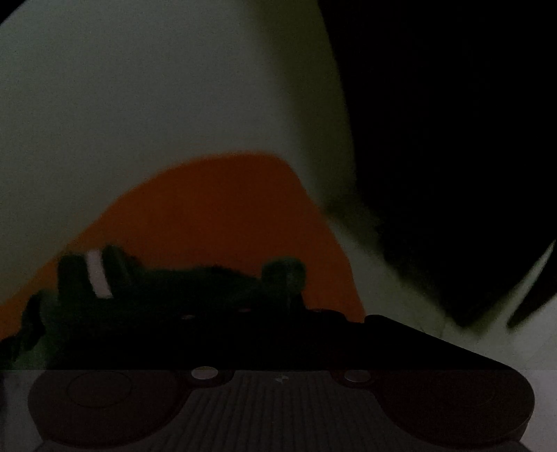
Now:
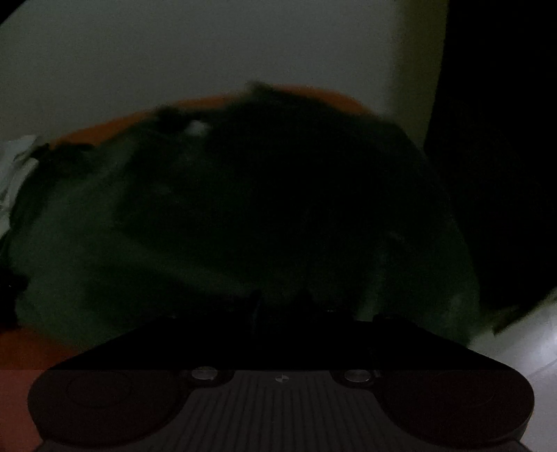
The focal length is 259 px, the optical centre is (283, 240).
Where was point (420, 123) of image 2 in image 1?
[332, 130]
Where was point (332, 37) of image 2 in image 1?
[163, 91]
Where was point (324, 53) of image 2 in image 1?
[165, 115]
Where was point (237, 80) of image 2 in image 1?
[97, 197]
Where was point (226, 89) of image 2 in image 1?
[95, 211]
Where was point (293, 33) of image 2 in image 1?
[118, 114]
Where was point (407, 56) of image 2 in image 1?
[273, 57]
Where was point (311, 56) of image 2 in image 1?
[154, 129]
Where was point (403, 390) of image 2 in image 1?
on the gripper
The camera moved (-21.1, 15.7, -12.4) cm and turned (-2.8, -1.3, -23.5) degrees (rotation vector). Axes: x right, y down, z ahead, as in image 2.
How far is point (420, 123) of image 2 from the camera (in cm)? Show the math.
Match in image 1: (332, 130)
Lens distortion: too large to triangulate
Estimated depth ≈ 70.4 cm
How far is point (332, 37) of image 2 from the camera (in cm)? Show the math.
Match in image 1: (163, 91)
Lens distortion: too large to triangulate
Estimated depth ≈ 50.9 cm
